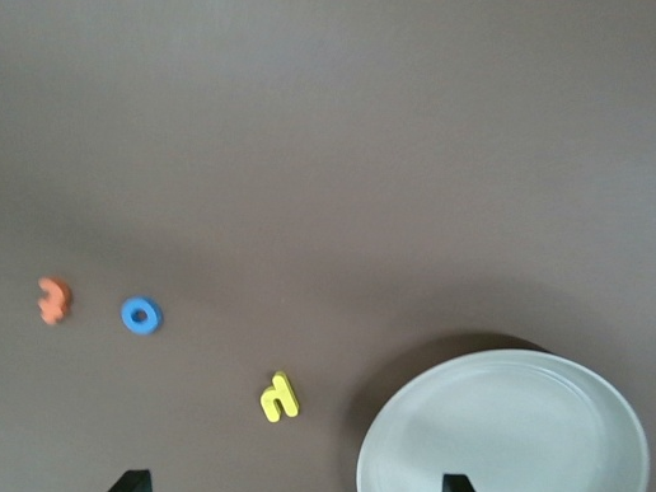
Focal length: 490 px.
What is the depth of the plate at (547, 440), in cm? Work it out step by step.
Physical size ~ 19.6 cm
Edge pixels: (357, 480), (647, 447)
Apparent size = sqrt((647 - 357)**2 + (480 - 447)**2) = 292 px
Distance = focal length * physical size / apparent size = 490 * 19.6 / 292 = 32.9 cm
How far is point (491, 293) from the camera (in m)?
0.33
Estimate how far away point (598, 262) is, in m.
0.32
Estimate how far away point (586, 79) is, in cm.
28.4
